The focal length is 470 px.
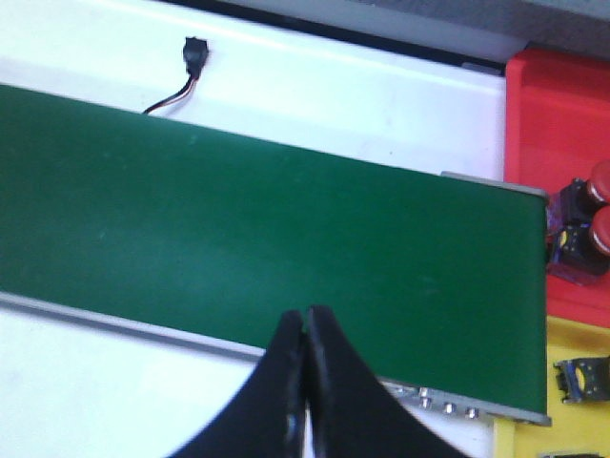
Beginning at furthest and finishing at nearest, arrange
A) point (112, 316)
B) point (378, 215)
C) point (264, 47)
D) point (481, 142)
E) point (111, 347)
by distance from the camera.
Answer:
1. point (264, 47)
2. point (481, 142)
3. point (111, 347)
4. point (378, 215)
5. point (112, 316)

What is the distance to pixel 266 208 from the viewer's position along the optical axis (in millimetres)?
317

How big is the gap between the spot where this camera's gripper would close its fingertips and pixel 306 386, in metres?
0.030

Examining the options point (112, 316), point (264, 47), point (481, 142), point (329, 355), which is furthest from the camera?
point (264, 47)

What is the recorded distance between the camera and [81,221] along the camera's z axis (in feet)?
1.001

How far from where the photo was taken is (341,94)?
1.454ft

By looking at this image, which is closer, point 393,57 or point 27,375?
point 27,375

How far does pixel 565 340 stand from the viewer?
352 millimetres

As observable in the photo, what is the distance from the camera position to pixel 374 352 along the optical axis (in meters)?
0.284

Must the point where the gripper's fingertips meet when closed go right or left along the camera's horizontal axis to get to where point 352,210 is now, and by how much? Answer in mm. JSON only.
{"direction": "right", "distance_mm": 31}

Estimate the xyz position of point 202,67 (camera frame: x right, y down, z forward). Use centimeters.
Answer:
(-9.3, -14.1, 44.2)

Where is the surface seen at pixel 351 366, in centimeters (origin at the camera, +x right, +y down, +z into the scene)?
(0.9, 2.6, 8.4)

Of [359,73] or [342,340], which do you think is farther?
[359,73]

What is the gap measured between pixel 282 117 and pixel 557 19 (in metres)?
0.240

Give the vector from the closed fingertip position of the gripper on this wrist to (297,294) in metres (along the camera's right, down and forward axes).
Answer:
(-0.006, 0.016, 0.179)

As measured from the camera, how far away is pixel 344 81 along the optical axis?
0.450 m

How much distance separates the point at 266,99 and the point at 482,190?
21.1 centimetres

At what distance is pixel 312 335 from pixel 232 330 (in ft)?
0.650

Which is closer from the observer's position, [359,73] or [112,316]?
[112,316]

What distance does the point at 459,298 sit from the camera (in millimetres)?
300

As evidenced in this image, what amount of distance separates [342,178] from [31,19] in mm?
355

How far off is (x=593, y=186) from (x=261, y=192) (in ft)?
0.773

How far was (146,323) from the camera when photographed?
0.283 metres

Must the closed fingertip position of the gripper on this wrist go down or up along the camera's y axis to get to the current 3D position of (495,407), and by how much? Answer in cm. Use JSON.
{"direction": "down", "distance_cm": 7.8}

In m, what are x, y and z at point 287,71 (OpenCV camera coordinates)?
(-0.014, -0.140, 0.451)

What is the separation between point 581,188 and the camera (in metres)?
0.352

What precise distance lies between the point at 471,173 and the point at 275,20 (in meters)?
0.243
